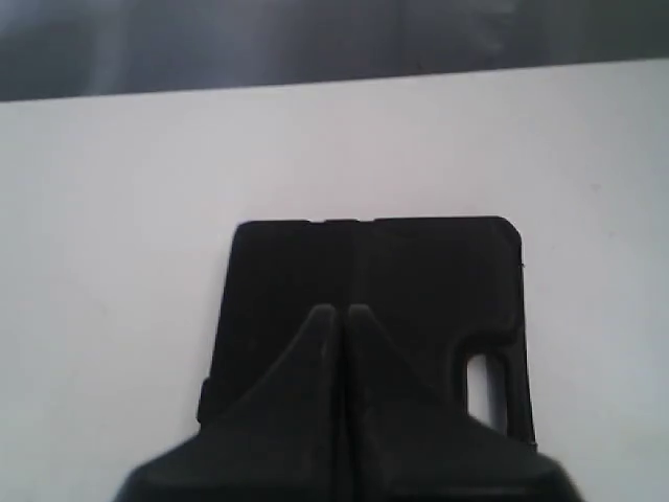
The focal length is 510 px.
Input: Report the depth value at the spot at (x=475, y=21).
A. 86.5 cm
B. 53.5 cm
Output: B
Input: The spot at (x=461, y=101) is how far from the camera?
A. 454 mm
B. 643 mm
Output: A
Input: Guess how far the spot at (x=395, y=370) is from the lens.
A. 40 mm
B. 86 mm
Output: B
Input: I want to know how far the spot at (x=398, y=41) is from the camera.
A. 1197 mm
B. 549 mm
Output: B
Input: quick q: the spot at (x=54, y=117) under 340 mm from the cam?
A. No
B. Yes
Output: A
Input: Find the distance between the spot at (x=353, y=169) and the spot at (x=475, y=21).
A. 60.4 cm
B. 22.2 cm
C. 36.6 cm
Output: B
